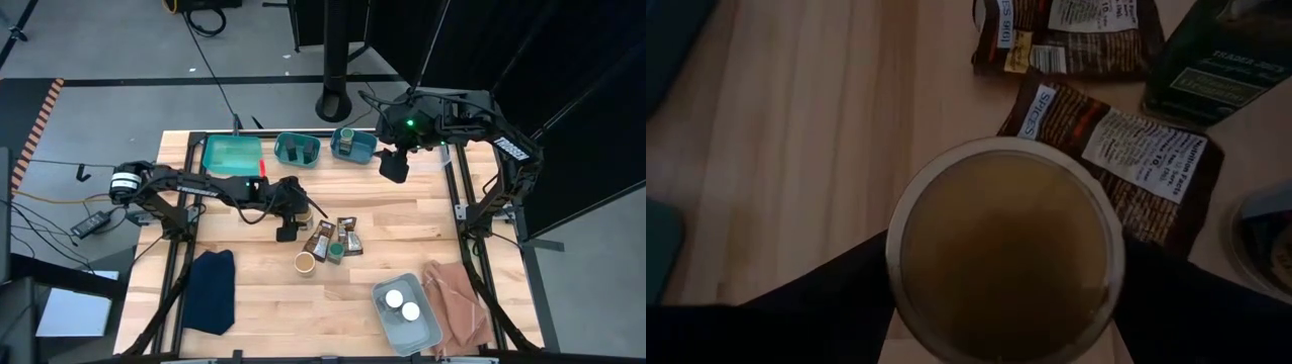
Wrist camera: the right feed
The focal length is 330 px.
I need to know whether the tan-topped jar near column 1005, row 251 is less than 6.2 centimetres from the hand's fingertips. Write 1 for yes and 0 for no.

1

